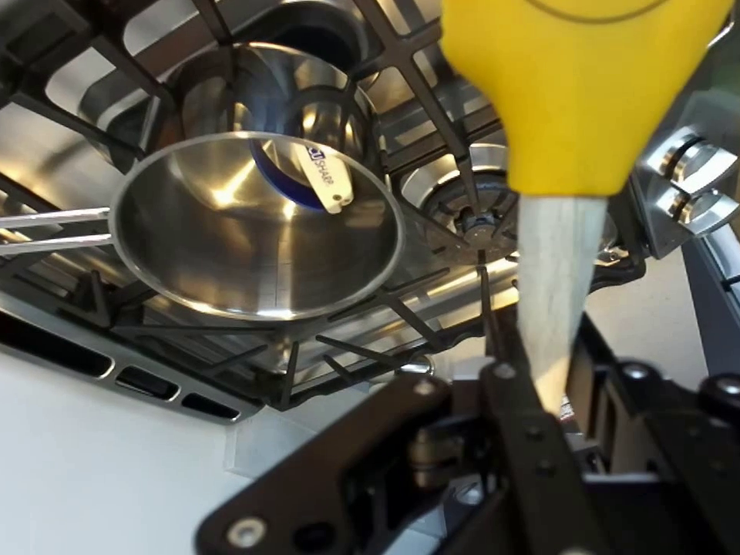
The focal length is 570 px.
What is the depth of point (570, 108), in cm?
12.2
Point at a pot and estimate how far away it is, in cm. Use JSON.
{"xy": [254, 262], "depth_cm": 43.1}
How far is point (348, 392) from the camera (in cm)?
85.2
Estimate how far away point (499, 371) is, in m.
0.125
